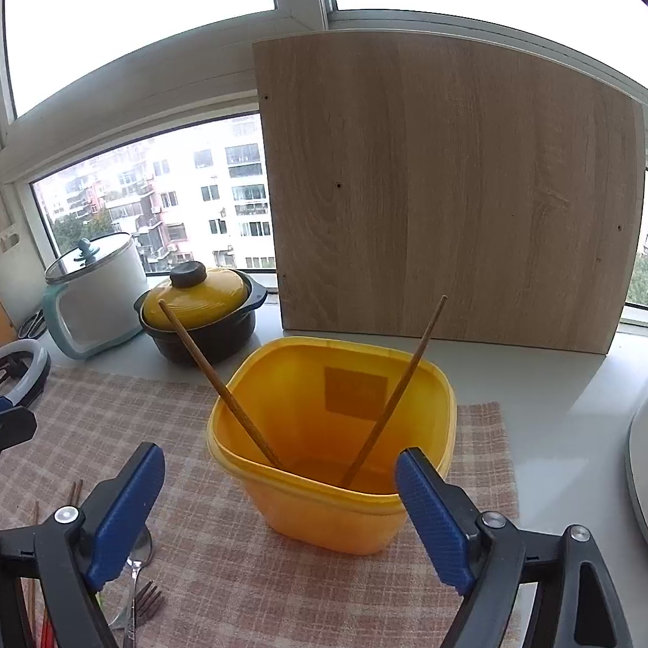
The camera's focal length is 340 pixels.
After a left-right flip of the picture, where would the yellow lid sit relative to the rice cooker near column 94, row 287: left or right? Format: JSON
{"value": "left"}
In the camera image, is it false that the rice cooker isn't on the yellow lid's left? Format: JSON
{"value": "yes"}
